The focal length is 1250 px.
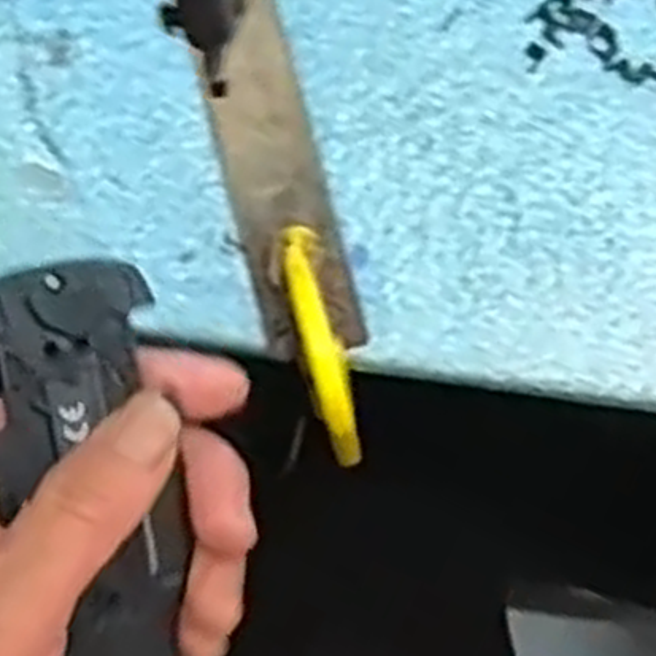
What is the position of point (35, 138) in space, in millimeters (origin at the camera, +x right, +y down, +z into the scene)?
(-90, -58, 382)

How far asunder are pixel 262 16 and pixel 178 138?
0.05 m

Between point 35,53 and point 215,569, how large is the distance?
177 millimetres

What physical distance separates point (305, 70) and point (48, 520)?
0.551ft

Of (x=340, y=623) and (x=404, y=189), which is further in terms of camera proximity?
(x=340, y=623)

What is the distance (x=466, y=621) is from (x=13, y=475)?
29.5 cm

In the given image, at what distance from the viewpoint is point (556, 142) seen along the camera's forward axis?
37.9 centimetres

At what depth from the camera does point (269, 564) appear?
539 millimetres

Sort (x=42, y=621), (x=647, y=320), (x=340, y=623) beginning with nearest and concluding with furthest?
(x=42, y=621)
(x=647, y=320)
(x=340, y=623)

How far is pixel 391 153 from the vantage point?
37.8 centimetres

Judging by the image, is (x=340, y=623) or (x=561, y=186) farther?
(x=340, y=623)

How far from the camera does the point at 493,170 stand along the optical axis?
0.38m

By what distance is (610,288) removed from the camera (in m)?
0.37

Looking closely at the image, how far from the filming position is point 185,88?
1.265ft

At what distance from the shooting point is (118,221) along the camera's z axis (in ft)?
1.23

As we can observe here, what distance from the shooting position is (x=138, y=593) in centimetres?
32.0

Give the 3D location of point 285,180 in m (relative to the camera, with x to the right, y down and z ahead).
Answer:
(-0.013, -0.045, 0.374)

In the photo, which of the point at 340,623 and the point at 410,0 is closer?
the point at 410,0

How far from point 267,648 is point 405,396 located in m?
0.12

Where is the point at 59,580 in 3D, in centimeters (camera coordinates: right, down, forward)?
(-6.1, 5.7, 28.5)

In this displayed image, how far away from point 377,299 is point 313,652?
0.699 ft

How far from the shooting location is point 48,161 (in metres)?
0.38

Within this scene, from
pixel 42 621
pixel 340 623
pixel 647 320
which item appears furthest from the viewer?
pixel 340 623
